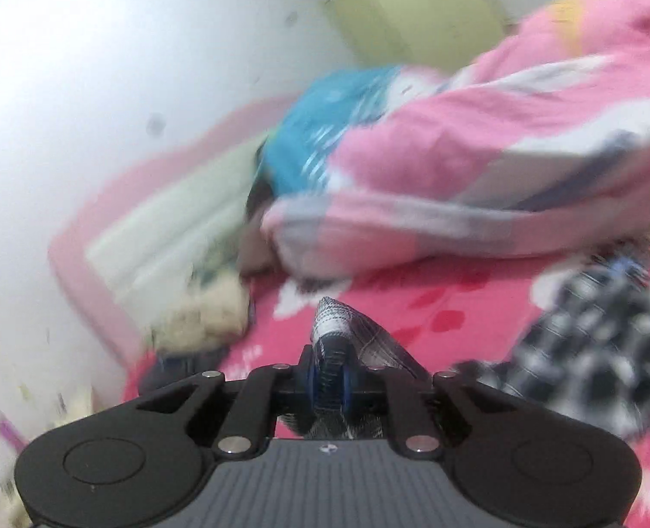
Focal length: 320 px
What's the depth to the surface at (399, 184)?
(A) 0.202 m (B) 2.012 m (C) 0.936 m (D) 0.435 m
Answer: D
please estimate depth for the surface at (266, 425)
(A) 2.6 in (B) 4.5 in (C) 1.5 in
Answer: A
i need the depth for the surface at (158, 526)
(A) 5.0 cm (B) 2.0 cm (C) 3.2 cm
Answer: C
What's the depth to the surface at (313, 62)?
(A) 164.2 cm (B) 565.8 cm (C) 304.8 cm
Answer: A
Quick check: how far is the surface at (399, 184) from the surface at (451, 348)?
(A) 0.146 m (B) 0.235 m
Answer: B
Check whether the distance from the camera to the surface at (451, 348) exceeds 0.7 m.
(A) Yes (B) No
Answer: B
